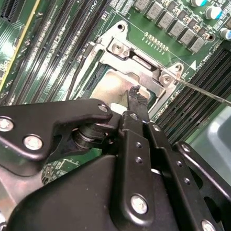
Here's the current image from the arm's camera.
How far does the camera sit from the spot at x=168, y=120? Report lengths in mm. I'd estimate 190 mm.
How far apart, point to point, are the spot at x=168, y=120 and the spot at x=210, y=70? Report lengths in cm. roughly 5.5 cm
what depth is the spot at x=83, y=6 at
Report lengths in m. That's 0.138 m.
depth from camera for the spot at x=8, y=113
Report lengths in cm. The depth is 7.7 cm.
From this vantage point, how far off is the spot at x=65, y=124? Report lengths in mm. The spot at x=65, y=124 sits about 92 mm away.
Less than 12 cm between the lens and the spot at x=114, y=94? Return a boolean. False
